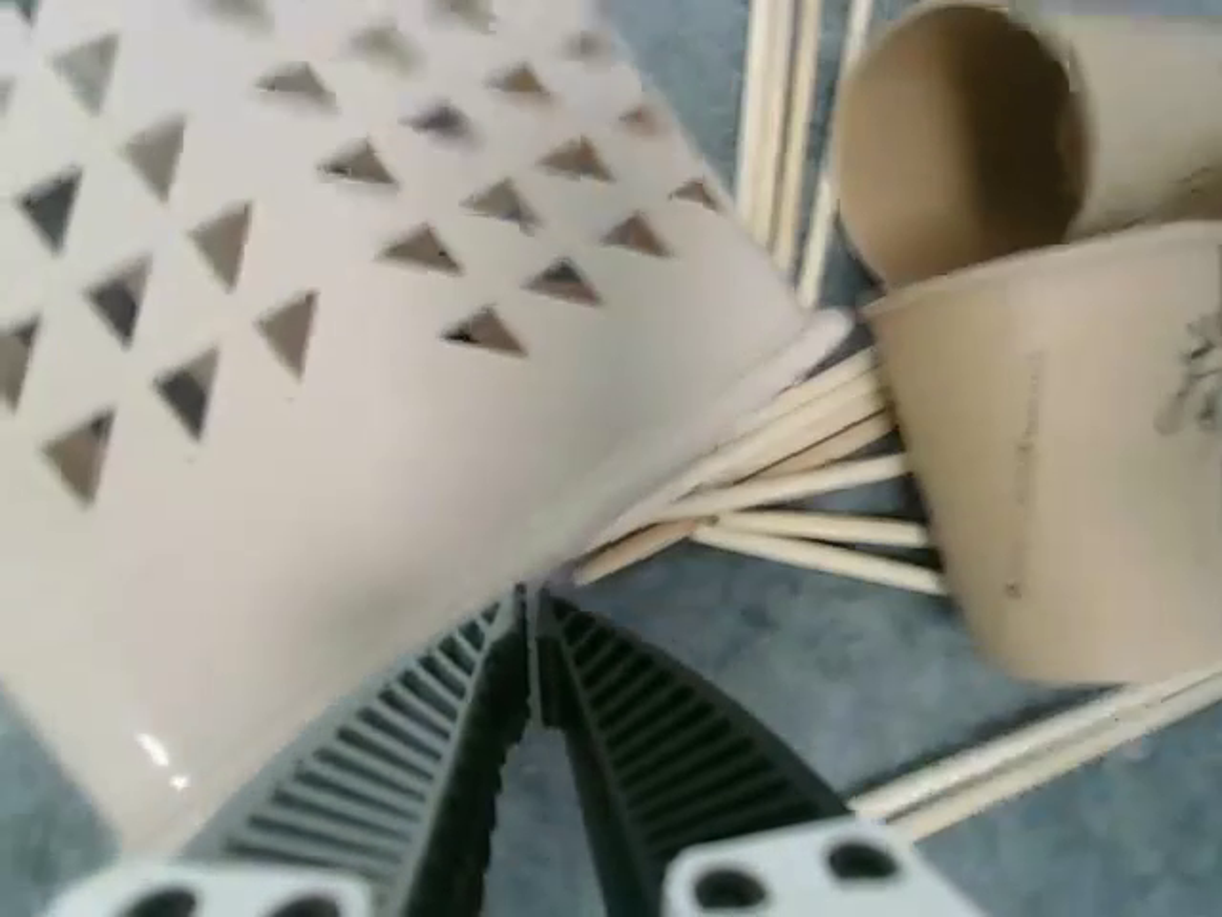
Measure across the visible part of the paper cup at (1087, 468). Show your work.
True size ≈ 7.8 cm
Edge pixels: (1040, 252), (1133, 678)
Apparent size = √((1133 − 1040)² + (678 − 252)²) = 436 px
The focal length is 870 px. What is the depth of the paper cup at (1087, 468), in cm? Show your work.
Depth = focal length × true size ÷ apparent size = 870 × 7.8 ÷ 436 = 15.6 cm
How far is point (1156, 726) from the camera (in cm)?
20.1
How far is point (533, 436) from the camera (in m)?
0.160
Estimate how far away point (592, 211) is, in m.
0.169
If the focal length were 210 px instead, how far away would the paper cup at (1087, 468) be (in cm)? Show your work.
Depth = focal length × true size ÷ apparent size = 210 × 7.8 ÷ 436 = 3.8 cm
